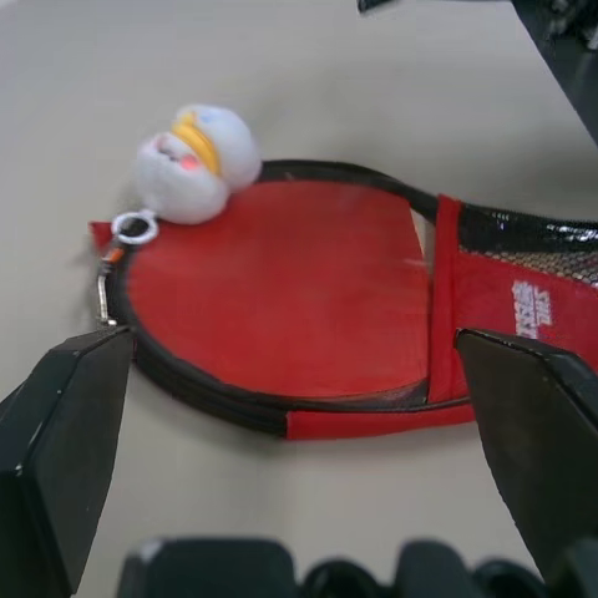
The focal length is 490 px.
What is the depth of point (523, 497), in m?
0.08
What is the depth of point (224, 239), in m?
0.25
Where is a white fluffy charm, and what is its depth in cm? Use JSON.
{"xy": [191, 167], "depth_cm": 24.9}
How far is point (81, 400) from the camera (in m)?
0.07
